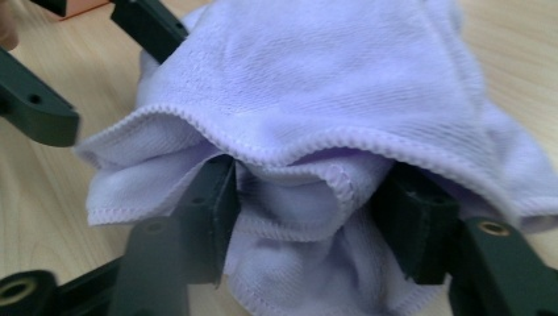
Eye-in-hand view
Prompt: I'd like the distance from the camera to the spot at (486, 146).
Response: 7.3 centimetres

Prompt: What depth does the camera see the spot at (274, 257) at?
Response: 9.2 centimetres

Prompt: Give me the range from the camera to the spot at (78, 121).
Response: 9.3 centimetres

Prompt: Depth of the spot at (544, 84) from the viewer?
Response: 17.9 centimetres

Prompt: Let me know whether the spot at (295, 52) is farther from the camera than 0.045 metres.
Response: Yes

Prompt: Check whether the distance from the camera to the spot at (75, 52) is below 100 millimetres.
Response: No

